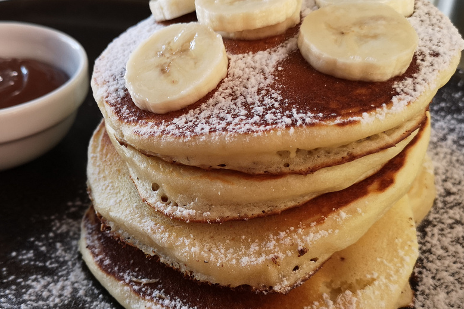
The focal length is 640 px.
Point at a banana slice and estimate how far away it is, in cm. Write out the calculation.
Position in the image: (176, 67)
Edge pixels: (130, 93), (222, 40)
Size in the image = sqrt((222 - 130)^2 + (93 - 40)^2) = 106 px
Actual size: about 3.0 cm
Distance from the camera = focal length * actual size / size in the image = 640 * 3.0 / 106 = 18.1 cm
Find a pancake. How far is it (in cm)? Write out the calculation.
Position in the image: (249, 239)
Edge pixels: (106, 224), (407, 190)
Size in the image = sqrt((407 - 106)^2 + (224 - 190)^2) = 303 px
Actual size: about 8.5 cm
Distance from the camera = focal length * actual size / size in the image = 640 * 8.5 / 303 = 18.0 cm
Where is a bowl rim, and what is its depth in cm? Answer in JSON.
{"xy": [3, 111], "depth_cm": 23.3}
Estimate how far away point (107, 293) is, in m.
0.20
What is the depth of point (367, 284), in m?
0.18
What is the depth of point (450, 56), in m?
0.18
